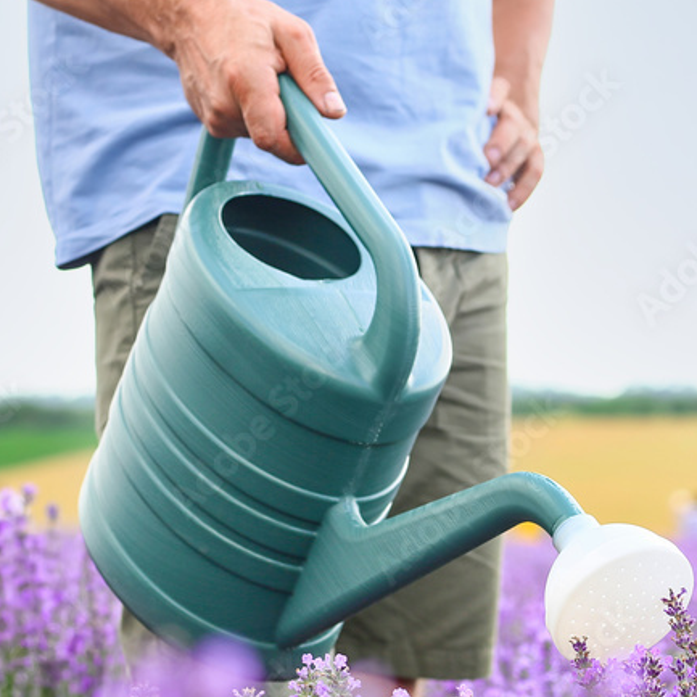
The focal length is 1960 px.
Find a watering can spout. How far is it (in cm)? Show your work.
Pixel: (461, 523)
Endpoints: (309, 556), (689, 569)
Size in the image = sqrt((689 - 309)**2 + (569 - 556)**2) = 380 px
True size ~ 25.4 cm
Distance = focal length * true size / size in the image = 1960 * 25.4 / 380 = 131.0 cm
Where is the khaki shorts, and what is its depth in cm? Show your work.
Pixel: (437, 466)
Endpoints: (171, 214), (494, 649)
Size in the image = sqrt((494 - 171)**2 + (649 - 214)**2) = 542 px
True size ~ 49.9 cm
Distance = focal length * true size / size in the image = 1960 * 49.9 / 542 = 180.5 cm
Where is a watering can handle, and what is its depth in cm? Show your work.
Pixel: (359, 216)
Endpoints: (279, 74), (417, 354)
Size in the image = sqrt((417 - 279)**2 + (354 - 74)**2) = 312 px
True size ~ 21.4 cm
Distance = focal length * true size / size in the image = 1960 * 21.4 / 312 = 134.4 cm
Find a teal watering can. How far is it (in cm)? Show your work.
Pixel: (314, 433)
Endpoints: (164, 284), (623, 651)
Size in the image = sqrt((623 - 164)**2 + (651 - 284)**2) = 588 px
True size ~ 41.8 cm
Distance = focal length * true size / size in the image = 1960 * 41.8 / 588 = 139.3 cm
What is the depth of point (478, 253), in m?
1.79
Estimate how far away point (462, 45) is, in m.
1.76
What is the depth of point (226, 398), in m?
1.38
